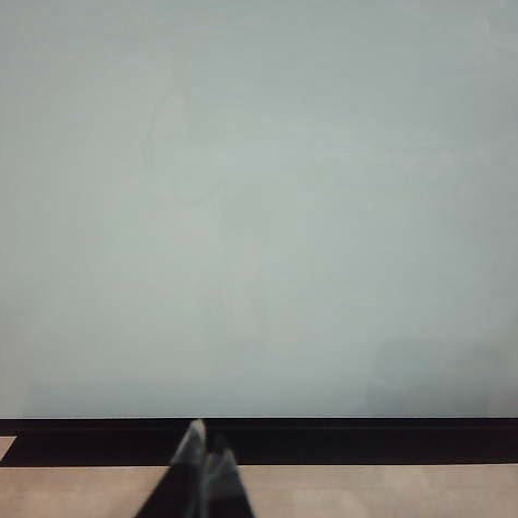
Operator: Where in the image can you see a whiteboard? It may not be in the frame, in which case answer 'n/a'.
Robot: (244, 210)
